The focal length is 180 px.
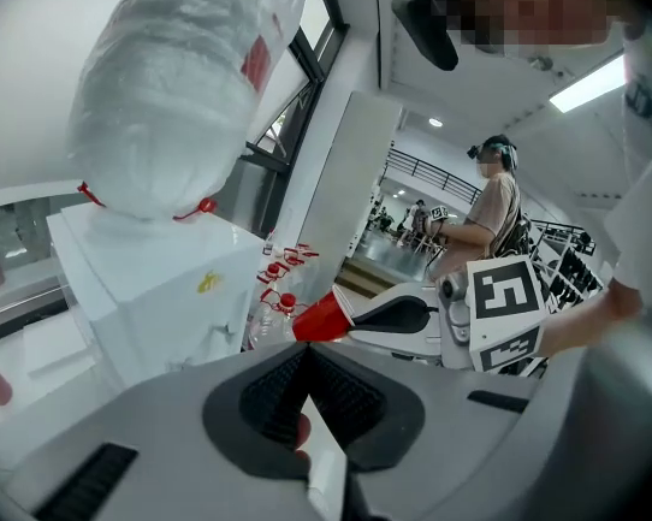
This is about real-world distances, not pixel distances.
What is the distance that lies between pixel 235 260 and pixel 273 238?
4.588ft

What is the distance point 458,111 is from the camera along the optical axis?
1.868 meters

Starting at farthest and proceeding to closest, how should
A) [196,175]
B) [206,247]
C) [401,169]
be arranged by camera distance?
[401,169], [206,247], [196,175]

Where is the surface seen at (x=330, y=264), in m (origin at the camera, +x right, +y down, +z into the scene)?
(0.036, 0.031, 1.533)

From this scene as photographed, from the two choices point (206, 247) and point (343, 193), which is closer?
point (206, 247)

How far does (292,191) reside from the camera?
143.8 cm

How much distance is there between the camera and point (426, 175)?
638.4 cm

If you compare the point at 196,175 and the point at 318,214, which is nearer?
the point at 196,175

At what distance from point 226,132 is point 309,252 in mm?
1208

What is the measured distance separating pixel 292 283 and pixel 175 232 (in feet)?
2.984

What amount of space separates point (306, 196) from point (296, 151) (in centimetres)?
39.2

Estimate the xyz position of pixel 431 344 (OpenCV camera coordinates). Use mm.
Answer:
(100, 80, 154)

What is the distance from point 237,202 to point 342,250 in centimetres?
93.0

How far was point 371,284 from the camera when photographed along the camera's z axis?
7.684 ft

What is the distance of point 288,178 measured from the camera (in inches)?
55.34

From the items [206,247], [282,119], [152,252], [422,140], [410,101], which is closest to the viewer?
[152,252]

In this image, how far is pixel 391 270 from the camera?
2684 millimetres

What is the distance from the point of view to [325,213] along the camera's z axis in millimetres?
1428

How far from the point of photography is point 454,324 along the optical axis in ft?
0.482

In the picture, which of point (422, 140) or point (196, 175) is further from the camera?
point (422, 140)

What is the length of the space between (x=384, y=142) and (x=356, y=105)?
38.4cm

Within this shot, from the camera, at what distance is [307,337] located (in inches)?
8.53

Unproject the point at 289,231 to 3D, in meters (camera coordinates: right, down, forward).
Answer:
(-0.317, -0.250, 1.535)
